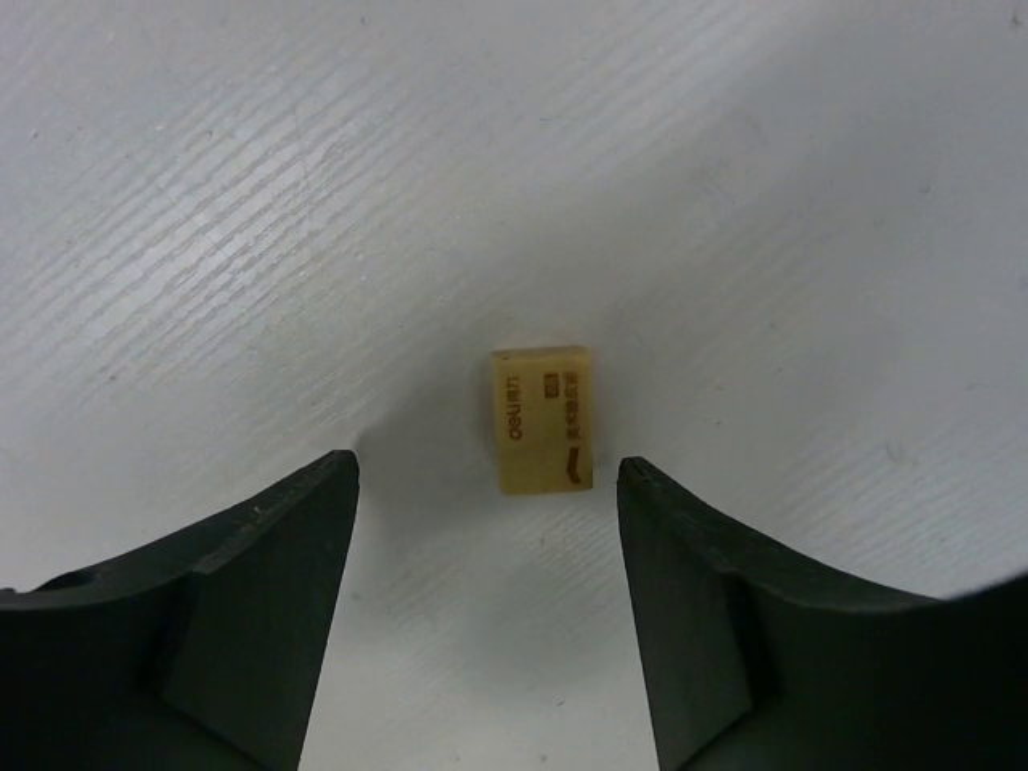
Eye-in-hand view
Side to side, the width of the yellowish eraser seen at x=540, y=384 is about 2.1 cm.
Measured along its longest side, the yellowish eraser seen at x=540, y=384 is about 3.3 cm.
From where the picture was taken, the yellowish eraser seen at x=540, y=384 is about 13.8 cm away.
